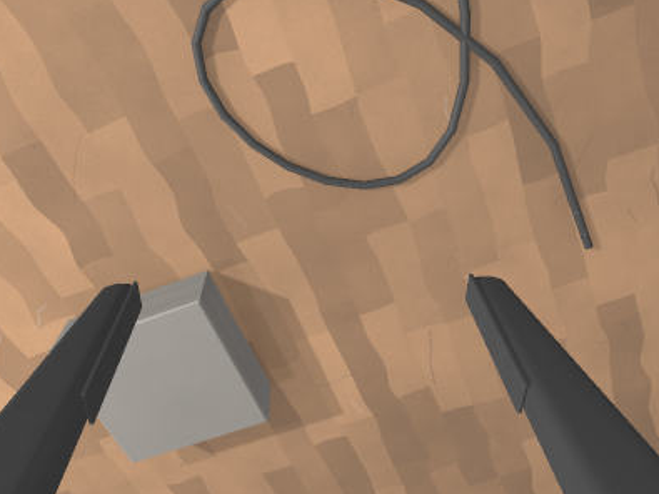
1. How far does the camera sit from the spot at pixel x=237, y=134?
21.1 centimetres
2. Please tell me the depth of the box at x=182, y=373 as seen from the camera.
23.5 centimetres
3. Find out if the spot at pixel x=19, y=351 is farther than 60 centimetres from the camera
(Y/N)
N
